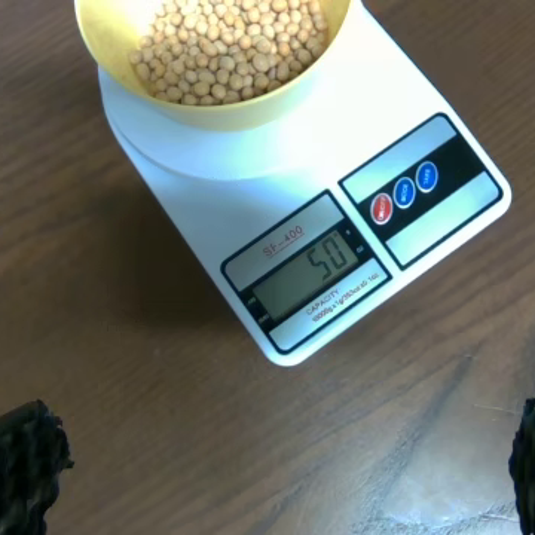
Report the point-to-point distance between the display near (312, 269) and the white scale near (323, 201). Measure in inches.
1.4
How long does the display measure from end to end in inches?
2.0
The display: how wide in inches?
0.8
what is distance of the white scale to the camera
Measure in inches.
9.6
